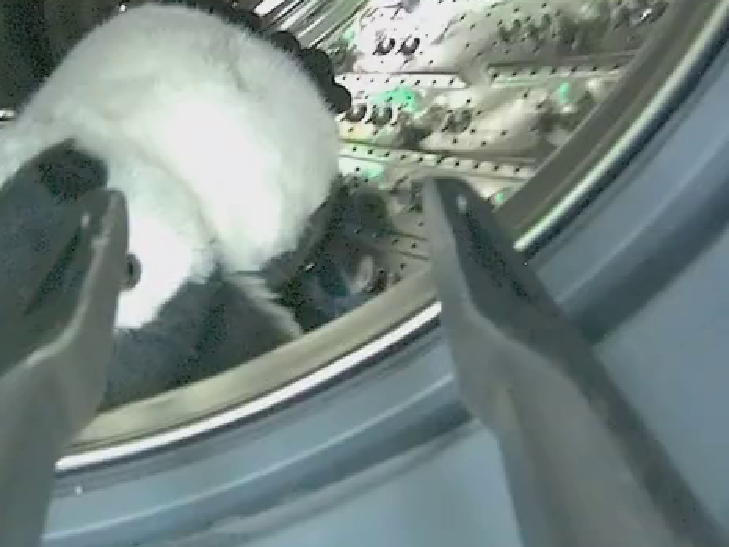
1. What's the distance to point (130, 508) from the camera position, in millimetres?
190 millimetres
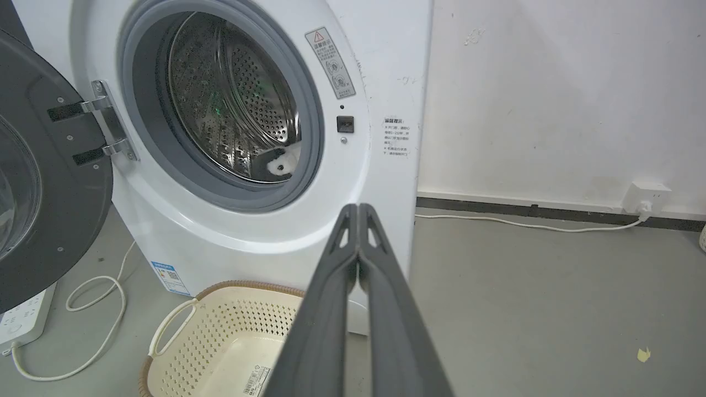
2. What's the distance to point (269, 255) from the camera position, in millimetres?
519 millimetres
